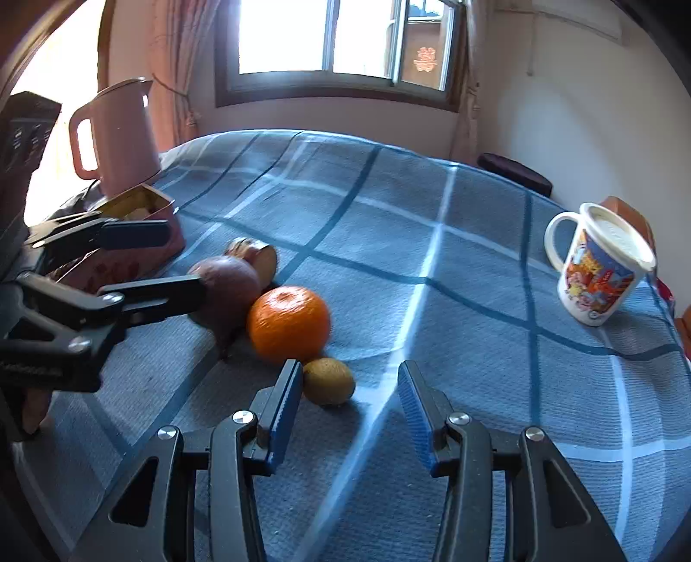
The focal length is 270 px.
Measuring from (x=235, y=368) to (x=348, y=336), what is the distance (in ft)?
0.24

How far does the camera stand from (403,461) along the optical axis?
0.11 metres

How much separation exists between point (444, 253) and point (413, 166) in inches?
5.38

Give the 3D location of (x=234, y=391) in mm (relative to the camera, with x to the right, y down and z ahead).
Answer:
(-63, 52, 131)

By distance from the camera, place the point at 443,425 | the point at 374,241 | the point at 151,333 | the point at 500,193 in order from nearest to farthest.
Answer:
the point at 443,425 → the point at 151,333 → the point at 374,241 → the point at 500,193

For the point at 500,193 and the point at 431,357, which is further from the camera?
the point at 500,193

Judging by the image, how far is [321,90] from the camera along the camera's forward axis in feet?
3.44

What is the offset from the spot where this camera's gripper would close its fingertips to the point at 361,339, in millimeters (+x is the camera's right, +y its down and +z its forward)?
(7, -11, 34)

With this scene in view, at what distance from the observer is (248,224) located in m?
0.25

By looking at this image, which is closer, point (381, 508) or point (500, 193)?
point (381, 508)

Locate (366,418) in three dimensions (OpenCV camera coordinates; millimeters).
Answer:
(9, 60, 122)

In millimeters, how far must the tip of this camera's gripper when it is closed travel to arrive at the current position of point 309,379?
22

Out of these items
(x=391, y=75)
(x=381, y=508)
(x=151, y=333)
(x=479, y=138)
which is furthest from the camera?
(x=479, y=138)

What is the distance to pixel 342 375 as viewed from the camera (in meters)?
0.12

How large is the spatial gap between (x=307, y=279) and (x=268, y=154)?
0.826 feet

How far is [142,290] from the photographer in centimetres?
8.5

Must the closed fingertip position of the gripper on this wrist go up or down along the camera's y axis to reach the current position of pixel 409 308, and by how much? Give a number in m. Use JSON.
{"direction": "up", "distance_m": 0.029}

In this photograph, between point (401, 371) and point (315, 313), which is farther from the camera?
point (315, 313)

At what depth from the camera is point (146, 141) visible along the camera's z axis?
31.6 centimetres

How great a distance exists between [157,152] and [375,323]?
1.743 ft

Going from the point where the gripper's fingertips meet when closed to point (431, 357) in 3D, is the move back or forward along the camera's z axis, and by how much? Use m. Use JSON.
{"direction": "forward", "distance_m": 0.023}

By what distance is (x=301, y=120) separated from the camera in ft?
3.66

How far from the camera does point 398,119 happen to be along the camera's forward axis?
1.44 meters

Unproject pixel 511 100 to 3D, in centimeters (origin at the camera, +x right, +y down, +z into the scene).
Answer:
(136.1, -165.3, 142.8)

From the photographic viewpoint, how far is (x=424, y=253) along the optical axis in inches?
9.01

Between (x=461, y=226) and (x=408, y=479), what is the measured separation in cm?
24.9

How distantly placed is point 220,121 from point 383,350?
1.24 m
